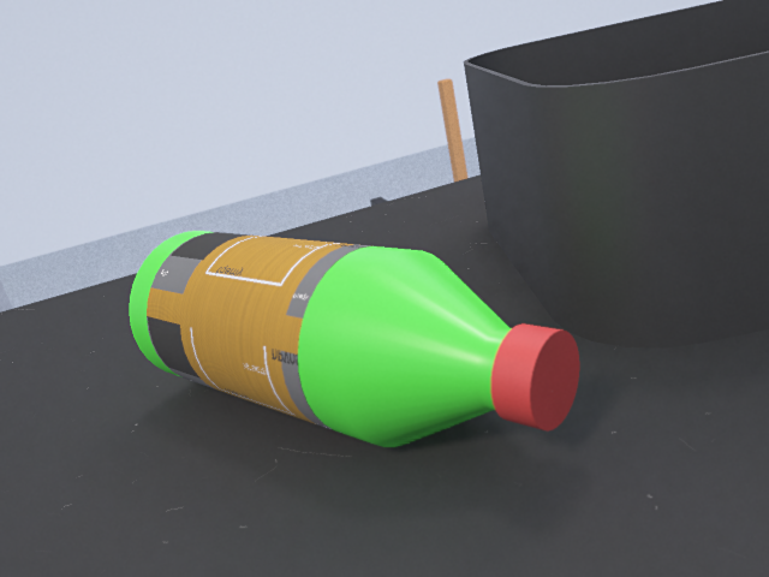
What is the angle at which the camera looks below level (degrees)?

22

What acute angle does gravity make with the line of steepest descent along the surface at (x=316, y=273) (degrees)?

68

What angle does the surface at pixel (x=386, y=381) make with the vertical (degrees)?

9

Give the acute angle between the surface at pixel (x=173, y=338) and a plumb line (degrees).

8

